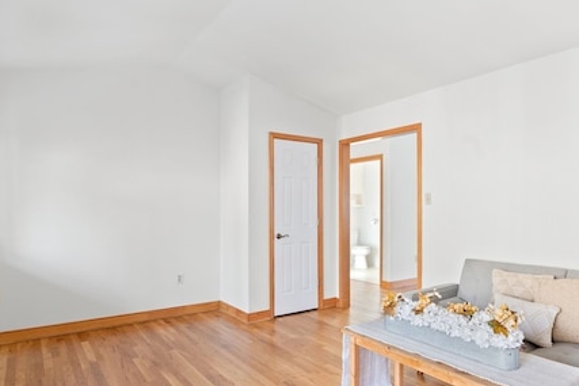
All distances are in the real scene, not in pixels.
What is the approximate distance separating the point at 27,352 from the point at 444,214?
3666mm

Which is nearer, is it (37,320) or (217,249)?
(37,320)

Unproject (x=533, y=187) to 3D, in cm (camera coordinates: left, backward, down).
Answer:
(-181, -293, -4)

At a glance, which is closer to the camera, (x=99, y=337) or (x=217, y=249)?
(x=99, y=337)

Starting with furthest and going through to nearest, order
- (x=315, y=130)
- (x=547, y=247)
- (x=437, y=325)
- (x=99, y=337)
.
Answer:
(x=315, y=130), (x=99, y=337), (x=547, y=247), (x=437, y=325)

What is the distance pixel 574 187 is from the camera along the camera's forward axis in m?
2.67

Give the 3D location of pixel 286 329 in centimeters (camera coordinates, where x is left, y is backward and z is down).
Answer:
(1, -407, 134)

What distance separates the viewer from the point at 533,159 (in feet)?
9.63

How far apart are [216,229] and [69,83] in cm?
199

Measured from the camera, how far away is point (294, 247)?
472cm

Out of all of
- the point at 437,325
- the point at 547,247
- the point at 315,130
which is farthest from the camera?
the point at 315,130

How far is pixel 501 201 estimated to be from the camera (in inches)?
124

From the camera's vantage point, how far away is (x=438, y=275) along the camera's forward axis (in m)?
3.65

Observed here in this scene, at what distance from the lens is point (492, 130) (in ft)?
10.6

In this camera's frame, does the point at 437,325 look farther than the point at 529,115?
No

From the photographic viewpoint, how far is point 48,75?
429 centimetres

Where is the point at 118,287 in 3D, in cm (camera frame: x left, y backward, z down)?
(169, -447, 97)

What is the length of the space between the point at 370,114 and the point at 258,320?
2.49 metres

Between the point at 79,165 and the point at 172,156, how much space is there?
2.87 ft

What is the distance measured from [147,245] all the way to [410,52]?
10.6 ft

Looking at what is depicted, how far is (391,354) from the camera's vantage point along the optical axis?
6.91ft

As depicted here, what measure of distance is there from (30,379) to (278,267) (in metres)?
2.29

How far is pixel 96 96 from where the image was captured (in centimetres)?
447
